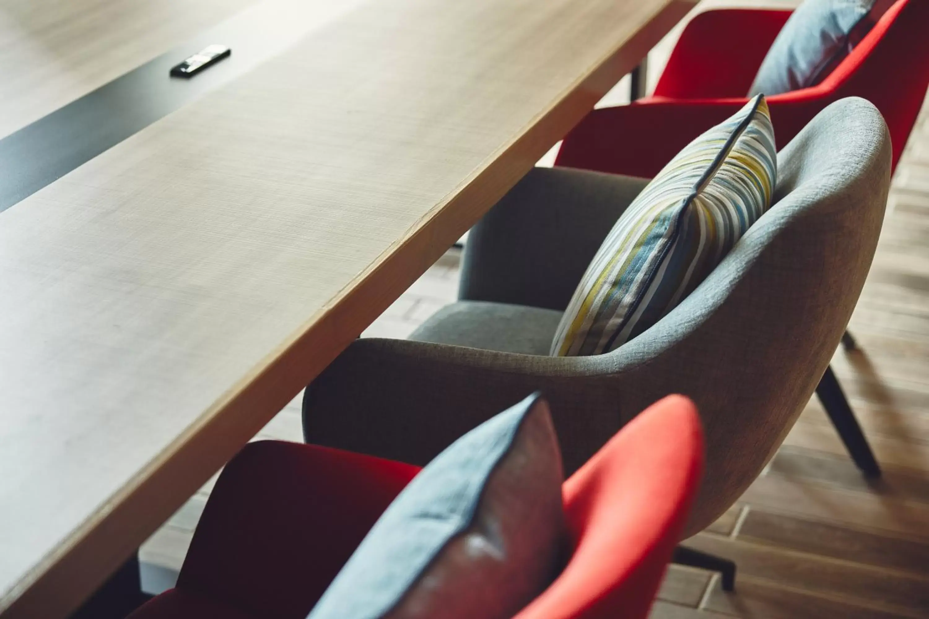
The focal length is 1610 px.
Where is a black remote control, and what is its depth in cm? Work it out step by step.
Location: (201, 60)
Edges: (171, 74), (228, 47)
Span in pixels = √((228 - 171)² + (74 - 47)²) = 63 px
Actual span ≈ 10.2 cm
Distance from the camera = focal length · actual span / span in pixels = 1610 · 10.2 / 63 = 260.7 cm
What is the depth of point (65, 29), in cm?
280.5
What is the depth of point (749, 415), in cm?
195.0
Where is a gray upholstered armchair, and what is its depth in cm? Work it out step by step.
Location: (685, 354)
Edges: (304, 424), (875, 243)
Span in pixels = √((875 - 304)² + (424 - 243)²) = 599 px
Actual span ≈ 74.6 cm
Distance from the camera = focal length · actual span / span in pixels = 1610 · 74.6 / 599 = 200.5 cm
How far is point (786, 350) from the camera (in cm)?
190.9
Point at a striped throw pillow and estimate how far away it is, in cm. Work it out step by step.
Location: (673, 234)
Edges: (568, 354), (770, 117)
Span in pixels = √((770 - 568)² + (354 - 117)²) = 311 px
Actual span ≈ 39.6 cm
Distance from the camera = focal length · actual span / span in pixels = 1610 · 39.6 / 311 = 205.0 cm
